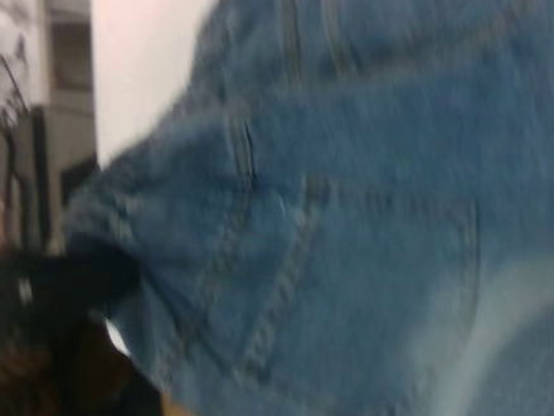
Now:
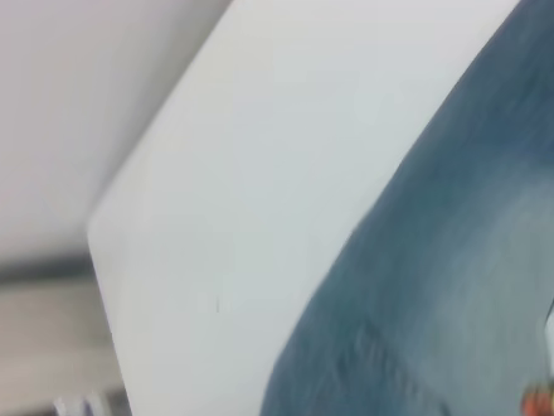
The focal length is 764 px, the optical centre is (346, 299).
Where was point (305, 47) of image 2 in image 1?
out of view
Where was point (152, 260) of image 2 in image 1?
out of view
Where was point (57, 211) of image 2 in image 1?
out of view
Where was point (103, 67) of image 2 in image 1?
out of view
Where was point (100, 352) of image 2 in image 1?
out of view
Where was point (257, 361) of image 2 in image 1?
out of view
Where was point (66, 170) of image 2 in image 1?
out of view
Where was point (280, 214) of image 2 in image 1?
out of view
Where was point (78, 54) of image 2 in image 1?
out of view
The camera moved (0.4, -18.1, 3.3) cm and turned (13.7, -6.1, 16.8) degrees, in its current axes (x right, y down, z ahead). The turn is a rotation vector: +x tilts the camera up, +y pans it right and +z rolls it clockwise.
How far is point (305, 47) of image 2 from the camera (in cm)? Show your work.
Match in image 1: out of view, so can't triangulate
Estimated depth ≈ 40.3 cm
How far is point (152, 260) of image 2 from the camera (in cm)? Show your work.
Match in image 1: out of view, so can't triangulate
Estimated depth ≈ 69.2 cm
